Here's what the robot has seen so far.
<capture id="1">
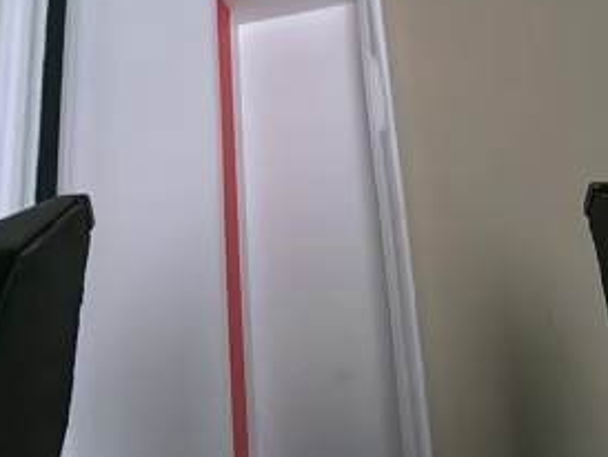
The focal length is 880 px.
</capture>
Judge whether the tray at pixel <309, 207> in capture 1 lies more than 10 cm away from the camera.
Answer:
Yes.
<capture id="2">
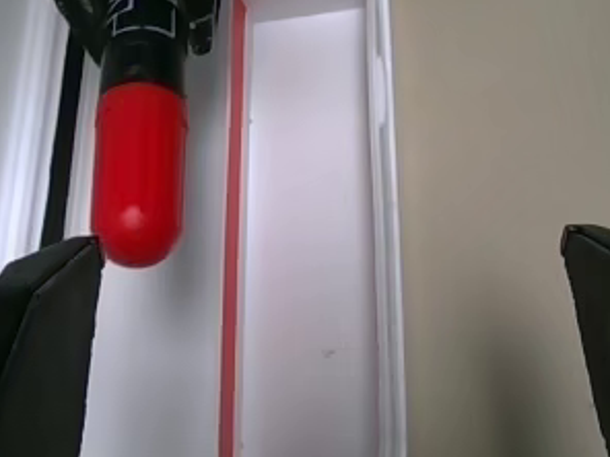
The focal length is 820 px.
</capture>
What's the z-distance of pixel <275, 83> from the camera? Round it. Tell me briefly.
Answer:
Roughly 21 cm.
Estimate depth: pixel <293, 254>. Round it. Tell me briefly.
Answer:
19 cm.
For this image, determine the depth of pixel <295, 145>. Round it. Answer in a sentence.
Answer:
Pixel <295, 145> sits about 21 cm away.
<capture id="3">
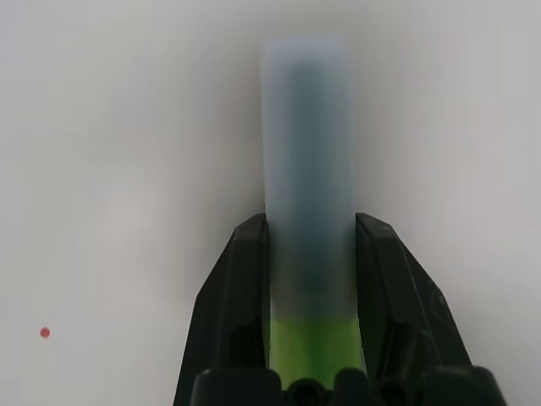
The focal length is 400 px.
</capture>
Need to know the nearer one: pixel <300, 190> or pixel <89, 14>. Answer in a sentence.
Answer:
That would be pixel <300, 190>.
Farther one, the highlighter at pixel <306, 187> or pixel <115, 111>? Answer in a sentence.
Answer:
That would be pixel <115, 111>.
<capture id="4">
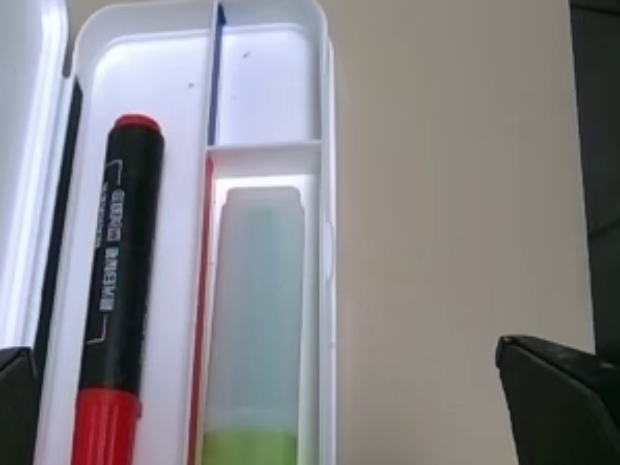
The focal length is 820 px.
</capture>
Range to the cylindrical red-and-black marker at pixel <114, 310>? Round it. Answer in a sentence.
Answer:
Its depth is about 23 cm.
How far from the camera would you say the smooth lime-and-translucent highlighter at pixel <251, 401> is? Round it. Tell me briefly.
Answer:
About 23 cm.
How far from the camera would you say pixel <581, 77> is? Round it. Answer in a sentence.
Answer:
That's 119 cm.
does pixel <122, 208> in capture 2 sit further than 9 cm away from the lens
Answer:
Yes.
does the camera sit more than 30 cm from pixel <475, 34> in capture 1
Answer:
No.
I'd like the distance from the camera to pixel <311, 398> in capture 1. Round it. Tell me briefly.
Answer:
Depth: 19 cm.
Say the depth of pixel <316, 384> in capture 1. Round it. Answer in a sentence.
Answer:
It's 19 cm away.
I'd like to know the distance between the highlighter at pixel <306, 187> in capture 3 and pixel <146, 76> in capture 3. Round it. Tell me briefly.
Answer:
About 8 cm apart.
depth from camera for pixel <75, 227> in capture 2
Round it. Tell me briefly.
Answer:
Looks like 20 cm.
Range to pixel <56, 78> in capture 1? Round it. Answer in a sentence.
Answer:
It's 23 cm away.
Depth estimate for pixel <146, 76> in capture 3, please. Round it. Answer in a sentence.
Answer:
It's 15 cm away.
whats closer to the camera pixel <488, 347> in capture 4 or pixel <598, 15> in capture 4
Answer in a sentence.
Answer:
Pixel <488, 347> in capture 4 sits closer.
